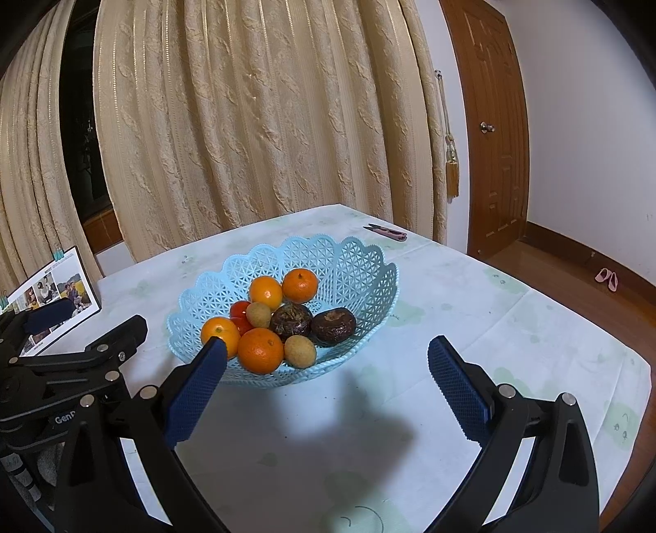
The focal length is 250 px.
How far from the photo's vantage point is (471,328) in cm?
20.1

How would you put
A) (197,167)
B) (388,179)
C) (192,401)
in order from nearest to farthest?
(192,401) → (197,167) → (388,179)

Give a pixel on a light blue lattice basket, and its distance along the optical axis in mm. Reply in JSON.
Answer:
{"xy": [349, 262], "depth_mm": 278}

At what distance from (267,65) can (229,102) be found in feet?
0.56

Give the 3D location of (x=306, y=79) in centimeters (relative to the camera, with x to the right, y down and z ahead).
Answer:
(-6.0, -61.7, 65.1)

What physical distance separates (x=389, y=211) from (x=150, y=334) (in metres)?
0.83

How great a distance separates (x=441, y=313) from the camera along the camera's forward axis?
23.0cm

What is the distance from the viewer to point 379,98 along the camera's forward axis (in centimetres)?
75.5

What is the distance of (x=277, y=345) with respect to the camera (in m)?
0.19

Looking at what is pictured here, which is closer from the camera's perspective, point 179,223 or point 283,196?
point 179,223

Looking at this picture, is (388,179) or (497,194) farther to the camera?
(497,194)

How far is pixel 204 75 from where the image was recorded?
0.46m

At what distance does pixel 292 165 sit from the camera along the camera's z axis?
779 mm

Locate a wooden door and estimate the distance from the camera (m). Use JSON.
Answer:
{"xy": [492, 131], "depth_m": 1.110}

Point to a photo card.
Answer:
[53, 293]

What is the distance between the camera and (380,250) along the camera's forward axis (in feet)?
0.79

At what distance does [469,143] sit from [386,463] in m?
1.51

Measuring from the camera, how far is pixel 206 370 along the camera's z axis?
8.6 cm

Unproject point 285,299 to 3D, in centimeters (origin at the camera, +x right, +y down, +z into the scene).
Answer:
(-4.4, 3.3, 27.2)

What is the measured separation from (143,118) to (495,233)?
6.809 ft
